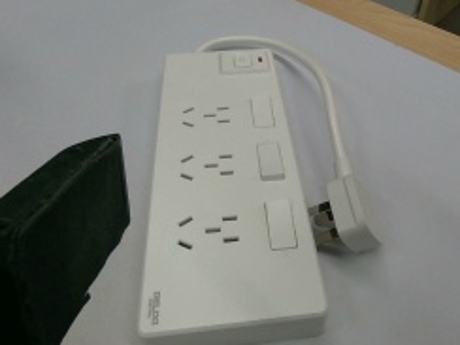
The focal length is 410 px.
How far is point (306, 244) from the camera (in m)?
0.208
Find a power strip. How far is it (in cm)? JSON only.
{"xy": [230, 287], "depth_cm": 19.1}
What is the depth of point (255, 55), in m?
0.325
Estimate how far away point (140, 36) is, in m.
0.388
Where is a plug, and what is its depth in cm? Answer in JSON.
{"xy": [340, 215], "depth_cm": 21.5}
